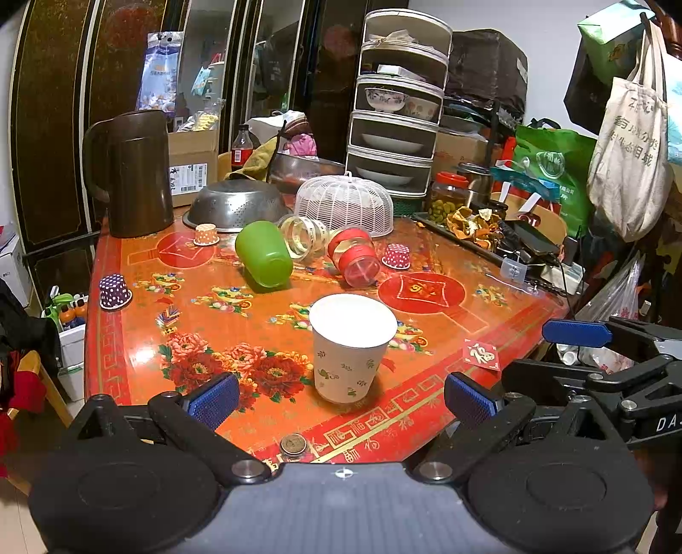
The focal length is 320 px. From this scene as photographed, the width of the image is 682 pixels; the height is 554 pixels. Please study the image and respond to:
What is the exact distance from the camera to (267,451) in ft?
0.74

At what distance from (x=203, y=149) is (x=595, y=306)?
3.361ft

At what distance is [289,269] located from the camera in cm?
41.4

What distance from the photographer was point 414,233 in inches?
27.54

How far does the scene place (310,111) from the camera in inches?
50.05

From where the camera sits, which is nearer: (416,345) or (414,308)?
(416,345)

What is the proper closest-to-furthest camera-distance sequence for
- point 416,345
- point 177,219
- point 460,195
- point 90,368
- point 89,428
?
point 89,428, point 90,368, point 416,345, point 177,219, point 460,195

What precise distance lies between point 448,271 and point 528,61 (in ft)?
4.04

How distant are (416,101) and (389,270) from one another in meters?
0.48

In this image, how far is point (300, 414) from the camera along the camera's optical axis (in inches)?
10.33

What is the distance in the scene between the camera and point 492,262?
24.32 inches

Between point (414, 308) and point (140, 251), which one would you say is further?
point (140, 251)

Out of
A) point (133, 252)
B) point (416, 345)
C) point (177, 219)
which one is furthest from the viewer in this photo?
point (177, 219)

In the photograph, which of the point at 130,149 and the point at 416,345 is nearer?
the point at 416,345

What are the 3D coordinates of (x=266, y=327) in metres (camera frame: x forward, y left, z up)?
(0.357, 0.084, -0.029)

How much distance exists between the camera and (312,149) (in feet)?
2.67

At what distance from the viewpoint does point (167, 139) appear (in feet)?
1.71

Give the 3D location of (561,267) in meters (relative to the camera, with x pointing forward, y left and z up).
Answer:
(0.521, -0.442, 0.068)

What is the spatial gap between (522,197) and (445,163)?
30.9 centimetres

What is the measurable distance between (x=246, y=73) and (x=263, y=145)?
0.59m

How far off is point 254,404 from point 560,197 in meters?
1.10

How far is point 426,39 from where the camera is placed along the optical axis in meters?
0.54

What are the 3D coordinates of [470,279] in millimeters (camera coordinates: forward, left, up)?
(537, -234, 39)
